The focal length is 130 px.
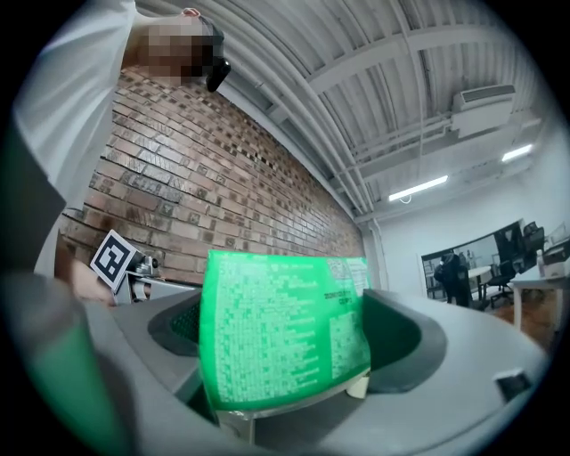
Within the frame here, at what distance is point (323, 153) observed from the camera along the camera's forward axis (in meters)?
1.559

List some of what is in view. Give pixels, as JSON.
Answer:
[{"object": "box", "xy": [280, 329]}]

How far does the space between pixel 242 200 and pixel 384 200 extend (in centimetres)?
361.3

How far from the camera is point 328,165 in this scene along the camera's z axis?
5.713ft

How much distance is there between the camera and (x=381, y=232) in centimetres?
313.2

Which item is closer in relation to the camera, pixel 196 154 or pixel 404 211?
pixel 196 154

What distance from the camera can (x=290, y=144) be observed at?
1.463 meters

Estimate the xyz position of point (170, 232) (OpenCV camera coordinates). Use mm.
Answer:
(-430, 20, 413)

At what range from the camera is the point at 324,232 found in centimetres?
149.5

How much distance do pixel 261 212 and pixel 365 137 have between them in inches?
84.45

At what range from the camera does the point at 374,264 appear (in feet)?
10.143

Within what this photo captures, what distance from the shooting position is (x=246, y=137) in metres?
0.892

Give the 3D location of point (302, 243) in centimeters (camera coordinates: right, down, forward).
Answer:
(13.6, 13.8, 107.7)

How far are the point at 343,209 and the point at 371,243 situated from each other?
62.08 inches

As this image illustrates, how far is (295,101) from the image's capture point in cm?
96.9

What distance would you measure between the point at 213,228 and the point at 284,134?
4.983 feet

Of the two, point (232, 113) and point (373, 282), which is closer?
point (232, 113)
